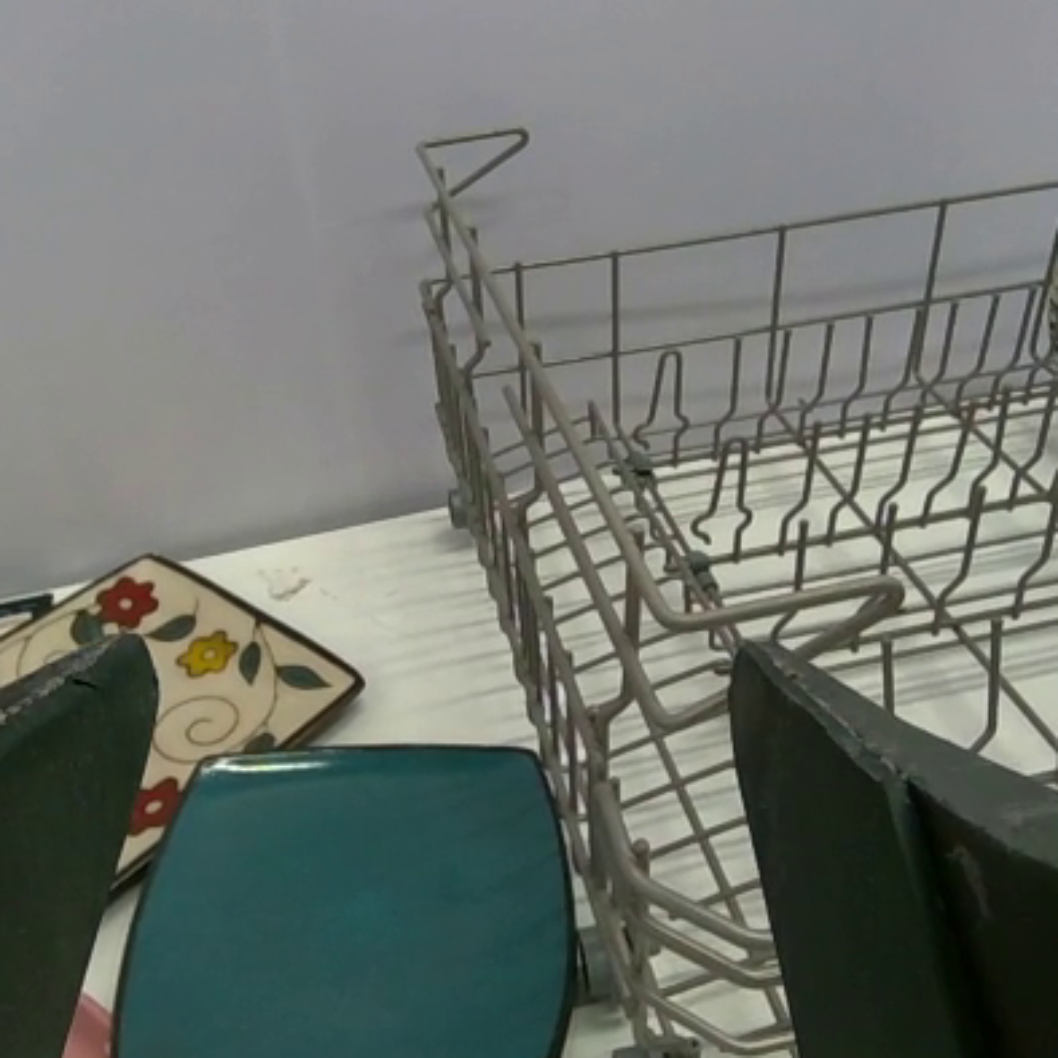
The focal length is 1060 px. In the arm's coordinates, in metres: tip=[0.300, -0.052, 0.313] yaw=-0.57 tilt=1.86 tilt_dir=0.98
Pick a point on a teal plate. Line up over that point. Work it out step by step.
Teal plate: at (347, 951)
Spot straight below the gripper: below the picture
Error right in the picture ≈ -0.074 m
Error up in the picture ≈ 0.152 m
Picture right, in the arm's axes = (cos(yaw), sin(yaw)) = (cos(-0.57), sin(-0.57)) = (0.842, -0.540)
Picture up, in the arm's axes = (-sin(yaw), cos(yaw)) = (0.540, 0.842)
Move = error right × picture right + error up × picture up = -0.074 × (0.842, -0.540) + 0.152 × (0.540, 0.842) = (0.020, 0.168) m
New position = tip + move = (0.300, -0.052) + (0.020, 0.168) = (0.320, 0.116) m
Distance to move = √(0.020² + 0.168²) = 0.169 m
Lined up to begin with (within 0.02 m)? 0.169 ≥ 0.02, so no
